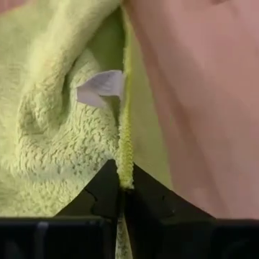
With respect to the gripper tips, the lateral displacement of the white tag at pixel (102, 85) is 10 mm to the left.
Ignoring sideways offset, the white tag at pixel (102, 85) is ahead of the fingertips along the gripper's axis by 62 mm.
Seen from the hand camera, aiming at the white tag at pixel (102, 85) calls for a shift up.
